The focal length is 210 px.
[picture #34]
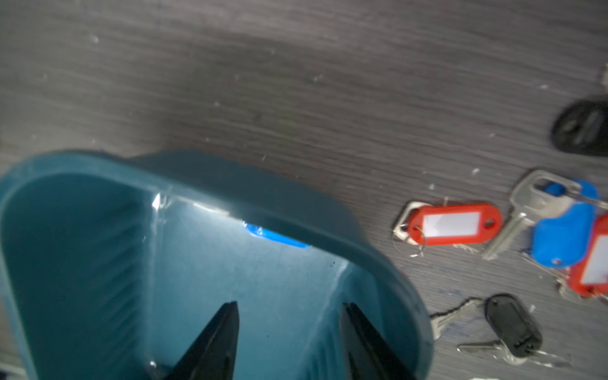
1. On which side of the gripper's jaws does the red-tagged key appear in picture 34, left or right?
Right.
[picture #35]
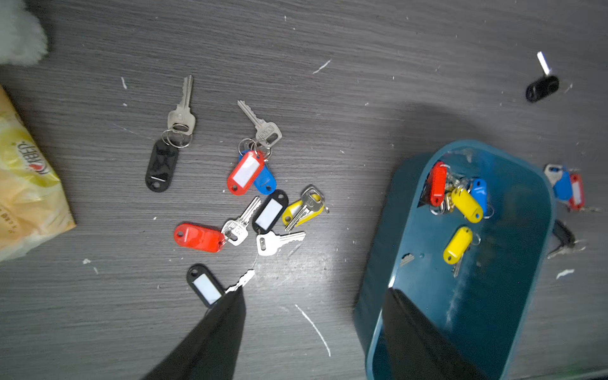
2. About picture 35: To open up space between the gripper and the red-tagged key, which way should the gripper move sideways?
Right.
